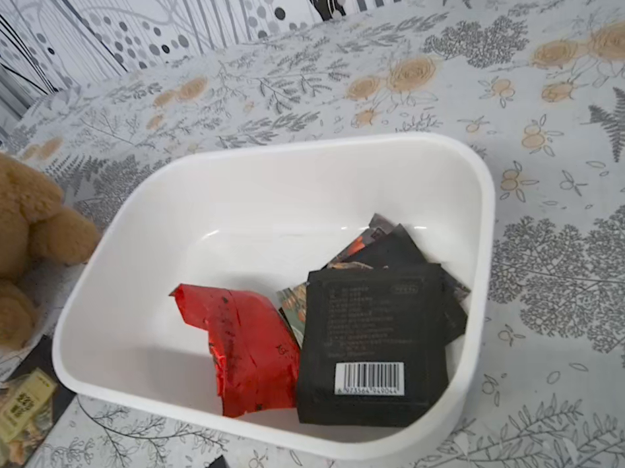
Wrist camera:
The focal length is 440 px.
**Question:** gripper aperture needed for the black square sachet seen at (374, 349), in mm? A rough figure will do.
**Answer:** 75 millimeters.

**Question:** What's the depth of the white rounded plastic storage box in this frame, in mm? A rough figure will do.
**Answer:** 338 millimeters.

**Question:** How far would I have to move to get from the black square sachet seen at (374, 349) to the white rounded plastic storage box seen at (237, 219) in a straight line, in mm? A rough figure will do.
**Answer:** 156 millimeters.

